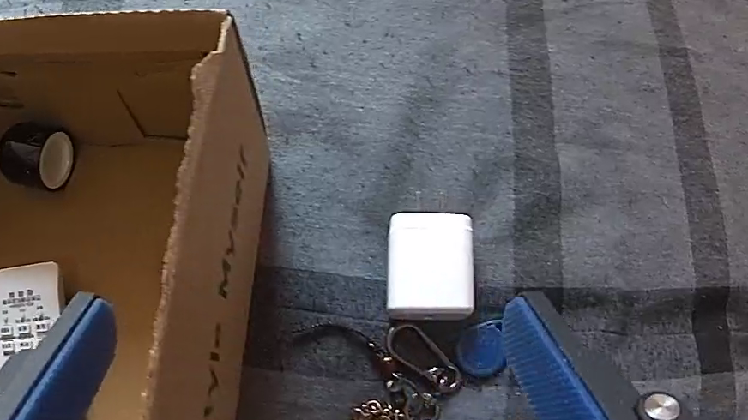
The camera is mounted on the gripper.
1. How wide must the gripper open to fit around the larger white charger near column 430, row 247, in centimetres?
4.2 centimetres
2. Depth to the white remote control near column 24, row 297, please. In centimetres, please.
24.2 centimetres
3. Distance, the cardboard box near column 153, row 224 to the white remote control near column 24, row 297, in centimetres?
8.4 centimetres
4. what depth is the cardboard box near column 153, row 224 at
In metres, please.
0.282 metres
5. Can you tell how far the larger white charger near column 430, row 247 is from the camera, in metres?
0.249 metres
